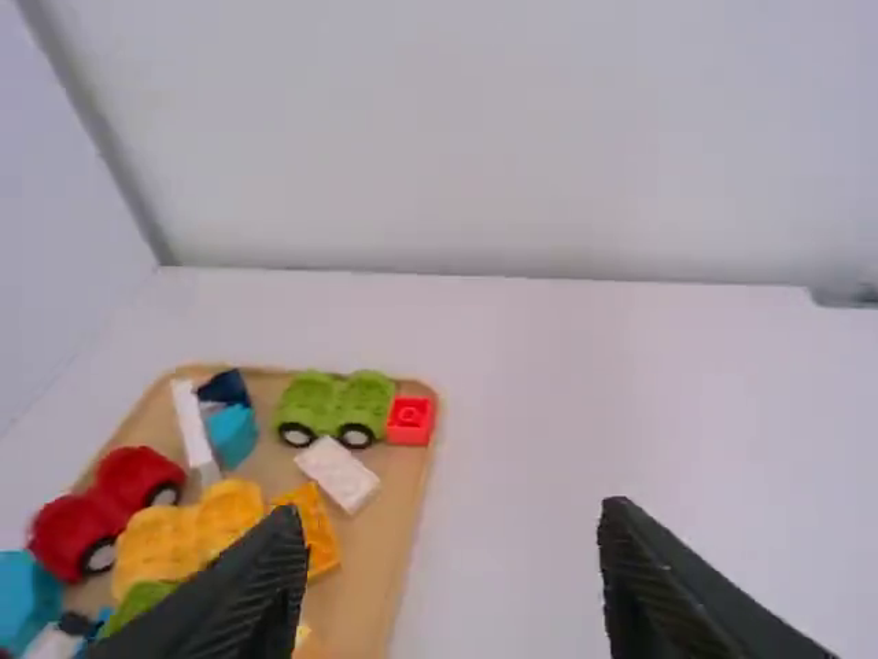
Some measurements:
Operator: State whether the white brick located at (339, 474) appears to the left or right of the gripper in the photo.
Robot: left
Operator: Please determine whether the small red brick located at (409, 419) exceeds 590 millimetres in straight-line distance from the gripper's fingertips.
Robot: no
